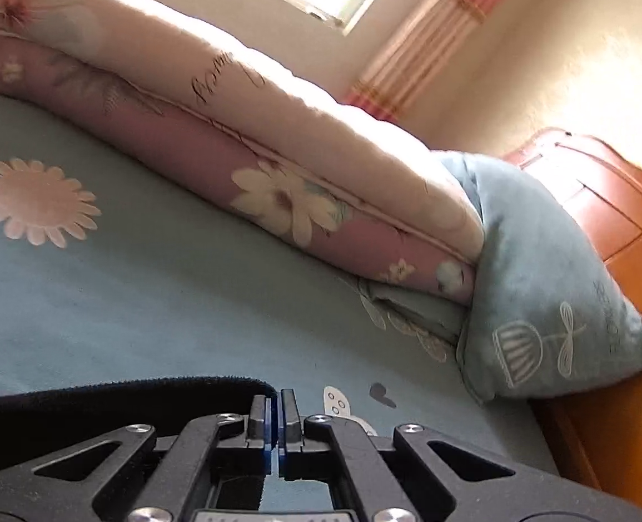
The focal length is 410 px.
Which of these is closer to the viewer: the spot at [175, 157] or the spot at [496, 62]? The spot at [175, 157]
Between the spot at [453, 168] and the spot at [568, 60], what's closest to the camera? The spot at [453, 168]
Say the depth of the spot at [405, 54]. 6 ft
